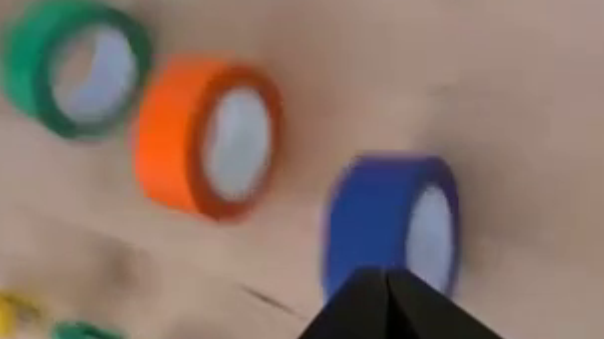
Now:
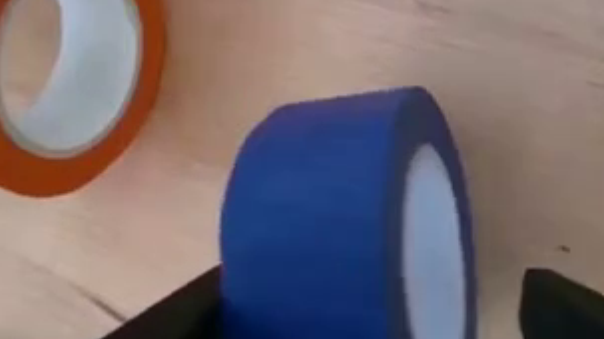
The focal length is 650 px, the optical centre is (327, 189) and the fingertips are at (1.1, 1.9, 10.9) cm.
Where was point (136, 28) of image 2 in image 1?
[267, 120]
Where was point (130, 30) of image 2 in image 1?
[264, 121]
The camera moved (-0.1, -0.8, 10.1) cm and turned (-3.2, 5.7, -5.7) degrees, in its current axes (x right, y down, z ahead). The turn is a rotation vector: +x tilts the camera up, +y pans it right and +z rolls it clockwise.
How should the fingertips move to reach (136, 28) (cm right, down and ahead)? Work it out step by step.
Same point in image 1: (267, 120)
Lens distortion: small
With the camera's turn undone = (267, 120) rotated by (3.2, -5.7, 5.7) degrees = (210, 73)
Disparity in x = 210 − 136 = 74 px
Pixels from centre = 210 − 327 = -117 px
Depth = (focal length × move right − pixels from centre × move ahead) / disparity = (650 × (-0.1) − (-117) × 10.1) / 74 = (-65 − (-1181.7)) / 74 = 1116.7 / 74 = 15.1 cm
Right of the camera = (x − centre x) × depth / focal length = (136 − 327) × 15.1 / 650 = -4.4 cm
Down from the camera = (y − centre y) × depth / focal length = (28 − 189) × 15.1 / 650 = -3.7 cm
Offset = (right, down, depth) − fingertips = (-4.4, -3.7, 15.1) − (1.1, 1.9, 10.9) = (-5.5, -5.6, 4.2) cm
Is that point where the fingertips would close? no
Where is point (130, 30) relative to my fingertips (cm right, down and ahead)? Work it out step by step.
Same point in image 1: (264, 121)
Lens distortion: small
With the camera's turn undone = (264, 121) rotated by (3.2, -5.7, 5.7) degrees = (206, 73)
Disparity in x = 206 − 130 = 76 px
Pixels from centre = 206 − 327 = -121 px
Depth = (focal length × move right − pixels from centre × move ahead) / disparity = (650 × (-0.1) − (-121) × 10.1) / 76 = (-65 − (-1222.1)) / 76 = 1157.1 / 76 = 15.2 cm
Right of the camera = (x − centre x) × depth / focal length = (130 − 327) × 15.2 / 650 = -4.6 cm
Down from the camera = (y − centre y) × depth / focal length = (30 − 189) × 15.2 / 650 = -3.7 cm
Offset = (right, down, depth) − fingertips = (-4.6, -3.7, 15.2) − (1.1, 1.9, 10.9) = (-5.7, -5.6, 4.3) cm
Is that point where the fingertips would close? no
